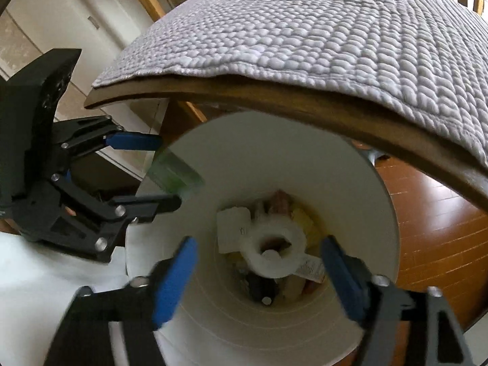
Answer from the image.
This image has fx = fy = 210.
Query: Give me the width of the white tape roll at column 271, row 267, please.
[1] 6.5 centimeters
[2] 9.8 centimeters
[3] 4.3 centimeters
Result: [2]
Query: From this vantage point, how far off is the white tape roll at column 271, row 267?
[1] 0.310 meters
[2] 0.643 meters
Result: [1]
